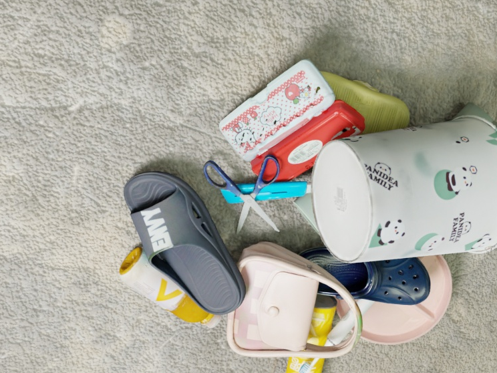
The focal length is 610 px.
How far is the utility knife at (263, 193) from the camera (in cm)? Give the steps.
Edge pixels: (222, 195), (307, 186)
Real span across the line of sight ≈ 14.2 cm
Span in the image = √((307 − 222)² + (195 − 186)²) = 85 px
Depth = focal length × real span / span in the image = 610 × 14.2 / 85 = 101.9 cm
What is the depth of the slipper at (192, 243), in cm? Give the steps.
Edge pixels: (145, 172), (220, 314)
Real span across the line of sight ≈ 25.0 cm
Span in the image = √((220 − 145)² + (314 − 172)²) = 161 px
Depth = focal length × real span / span in the image = 610 × 25.0 / 161 = 94.7 cm
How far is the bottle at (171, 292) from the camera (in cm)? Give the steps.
Edge pixels: (128, 253), (210, 327)
Real span across the line of sight ≈ 18.5 cm
Span in the image = √((210 − 128)² + (327 − 253)²) = 110 px
Depth = focal length × real span / span in the image = 610 × 18.5 / 110 = 102.6 cm
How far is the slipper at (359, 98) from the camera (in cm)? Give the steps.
Edge pixels: (320, 72), (409, 116)
Real span across the line of sight ≈ 16.5 cm
Span in the image = √((409 − 320)² + (116 − 72)²) = 99 px
Depth = focal length × real span / span in the image = 610 × 16.5 / 99 = 101.7 cm
